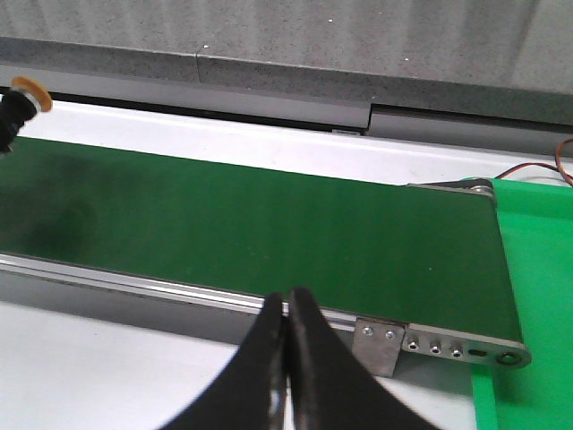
Point (404, 121) sits 57.1 centimeters from the camera.
Between point (113, 330) and point (404, 121), the distance is 41.7 centimeters.
Point (266, 282) appears at a camera distance of 32.9 centimeters.
The estimated depth of point (113, 330) from the camera is 37.5 centimeters.
From the viewpoint of this photo, point (17, 255) is 34.6 centimeters away.
